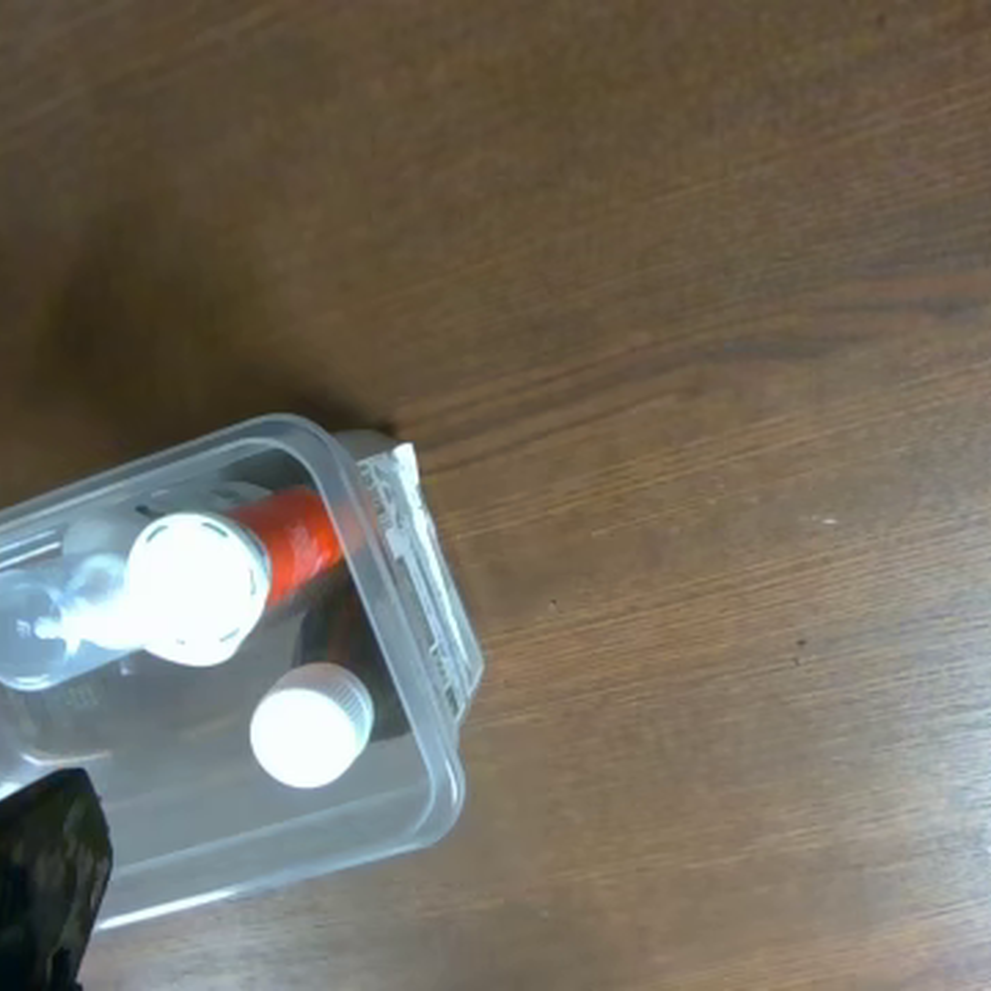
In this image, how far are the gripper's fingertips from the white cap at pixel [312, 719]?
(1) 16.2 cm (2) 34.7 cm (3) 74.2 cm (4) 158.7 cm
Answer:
(1)
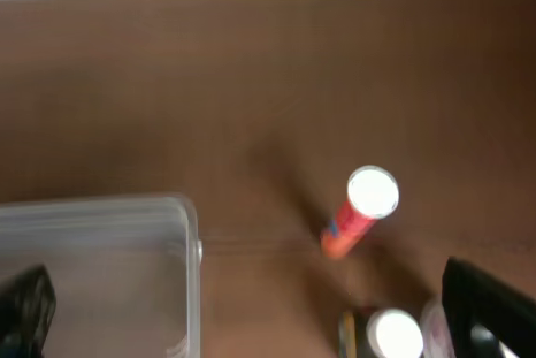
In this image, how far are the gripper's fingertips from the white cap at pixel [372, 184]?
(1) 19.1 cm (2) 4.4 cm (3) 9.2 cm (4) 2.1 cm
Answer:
(1)
